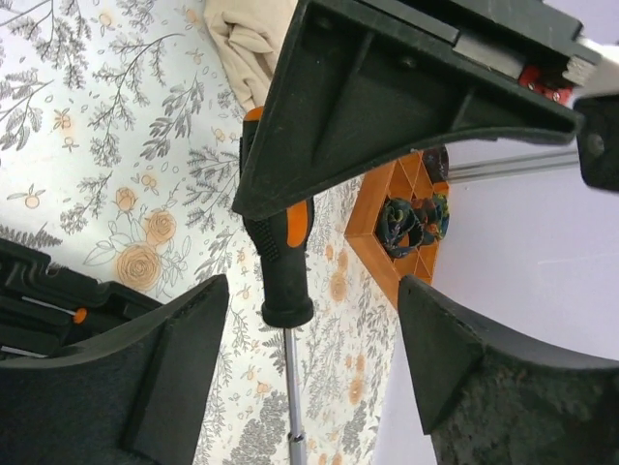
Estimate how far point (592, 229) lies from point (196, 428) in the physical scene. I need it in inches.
Looks like 30.2 inches.
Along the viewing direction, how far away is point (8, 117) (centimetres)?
Around 24.7 centimetres.
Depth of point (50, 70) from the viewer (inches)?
It's about 10.6 inches away.
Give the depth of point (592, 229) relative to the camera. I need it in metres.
0.663 metres.
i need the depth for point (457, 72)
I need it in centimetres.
About 11.5 centimetres from the camera.
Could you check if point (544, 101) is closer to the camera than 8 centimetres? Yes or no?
No
